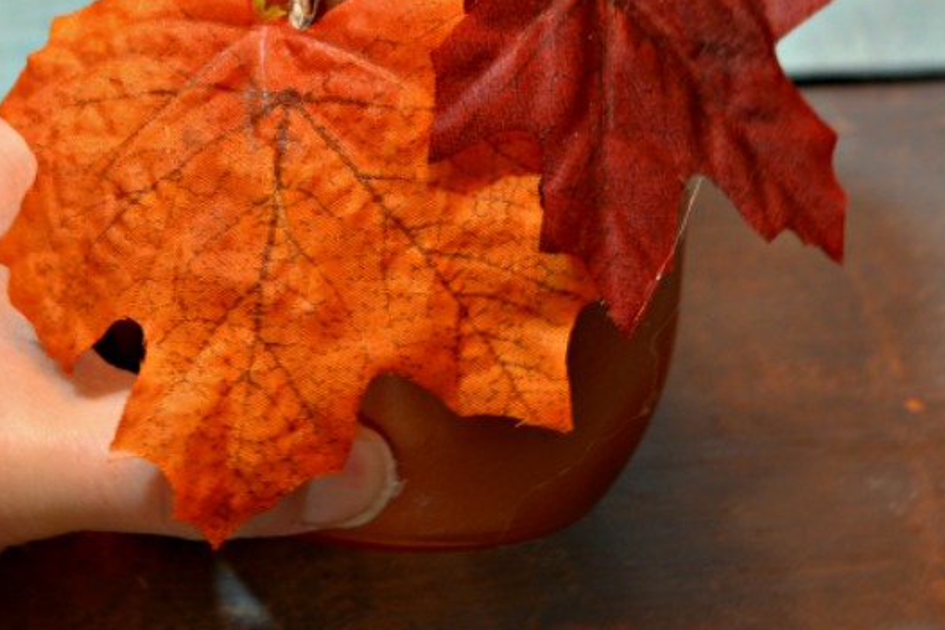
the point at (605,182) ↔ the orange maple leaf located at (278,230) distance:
2 inches
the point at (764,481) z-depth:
15 inches
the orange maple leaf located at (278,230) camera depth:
12 inches
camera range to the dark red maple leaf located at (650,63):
12 inches
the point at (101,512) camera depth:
12 inches
